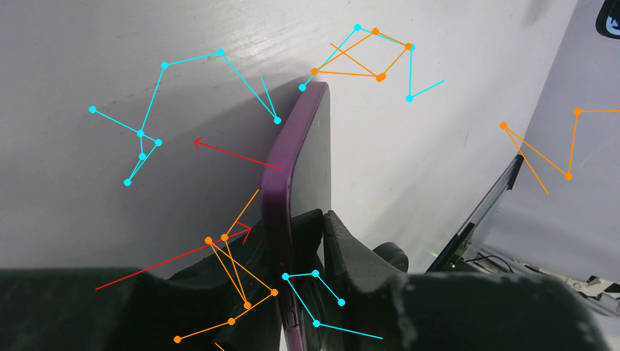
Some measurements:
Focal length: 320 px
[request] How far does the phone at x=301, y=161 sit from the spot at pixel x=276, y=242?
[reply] 2.4 cm
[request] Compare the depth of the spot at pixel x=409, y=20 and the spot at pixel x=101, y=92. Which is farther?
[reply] the spot at pixel x=409, y=20
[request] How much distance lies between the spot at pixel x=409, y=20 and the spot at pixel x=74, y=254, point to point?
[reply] 17.6 cm
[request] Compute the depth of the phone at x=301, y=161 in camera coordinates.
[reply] 9.1 cm
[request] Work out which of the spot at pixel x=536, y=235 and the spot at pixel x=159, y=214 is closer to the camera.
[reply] the spot at pixel x=159, y=214
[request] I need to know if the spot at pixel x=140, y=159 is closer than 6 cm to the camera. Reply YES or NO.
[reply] NO
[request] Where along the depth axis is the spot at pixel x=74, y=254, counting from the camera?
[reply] 9.3 cm
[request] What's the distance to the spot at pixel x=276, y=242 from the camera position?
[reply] 8.8 cm
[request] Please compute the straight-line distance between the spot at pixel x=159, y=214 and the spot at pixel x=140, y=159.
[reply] 2.2 cm
